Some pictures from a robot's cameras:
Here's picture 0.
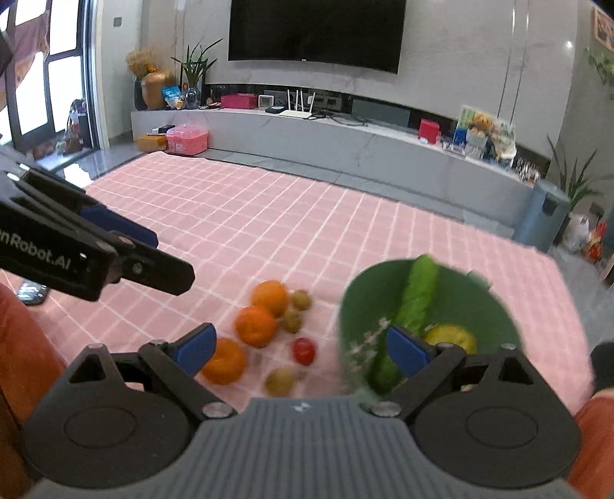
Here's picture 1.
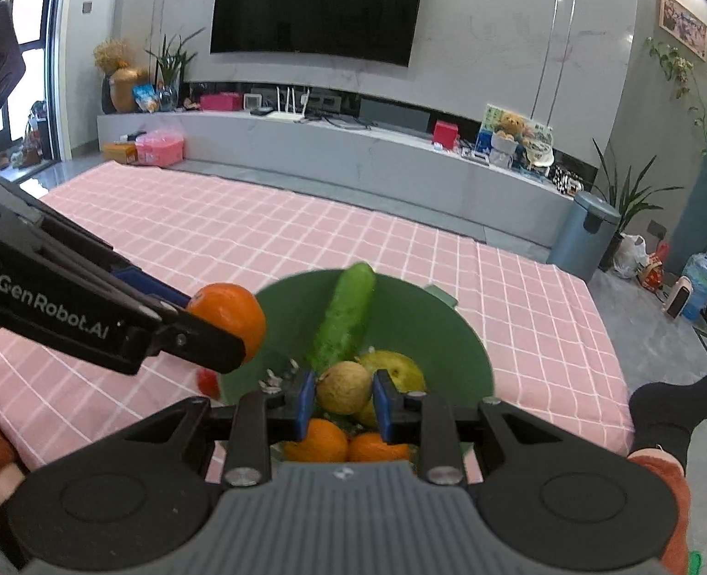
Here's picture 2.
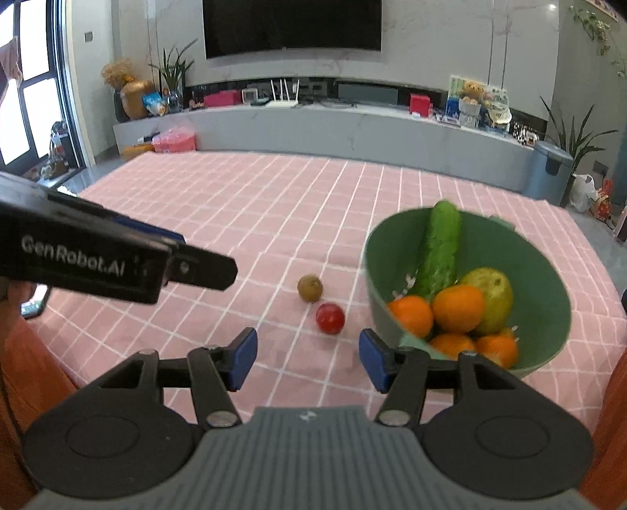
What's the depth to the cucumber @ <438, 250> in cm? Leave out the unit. 24.7
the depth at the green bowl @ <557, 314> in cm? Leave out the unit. 18.4
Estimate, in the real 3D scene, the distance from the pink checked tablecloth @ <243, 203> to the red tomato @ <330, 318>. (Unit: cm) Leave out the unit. 28.0
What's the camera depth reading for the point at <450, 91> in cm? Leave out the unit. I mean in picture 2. 144.2
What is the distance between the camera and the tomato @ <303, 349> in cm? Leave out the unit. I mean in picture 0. 28.0
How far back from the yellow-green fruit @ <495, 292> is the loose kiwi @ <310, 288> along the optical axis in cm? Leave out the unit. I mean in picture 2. 7.5
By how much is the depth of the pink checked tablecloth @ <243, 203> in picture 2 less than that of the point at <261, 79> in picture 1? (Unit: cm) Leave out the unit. 130.9
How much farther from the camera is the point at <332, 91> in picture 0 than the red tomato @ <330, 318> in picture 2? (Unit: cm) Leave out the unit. 145.1
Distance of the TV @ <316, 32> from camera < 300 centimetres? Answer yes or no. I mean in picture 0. Yes.
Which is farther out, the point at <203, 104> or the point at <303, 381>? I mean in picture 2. point at <203, 104>
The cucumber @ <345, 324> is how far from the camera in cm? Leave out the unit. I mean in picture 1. 26.2
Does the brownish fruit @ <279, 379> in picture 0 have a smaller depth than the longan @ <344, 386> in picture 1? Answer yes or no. No.
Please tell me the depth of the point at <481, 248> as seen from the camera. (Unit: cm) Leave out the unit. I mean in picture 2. 27.9
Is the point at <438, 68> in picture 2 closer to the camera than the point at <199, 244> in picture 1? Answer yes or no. No.
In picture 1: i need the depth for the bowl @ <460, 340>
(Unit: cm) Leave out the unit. 27.0
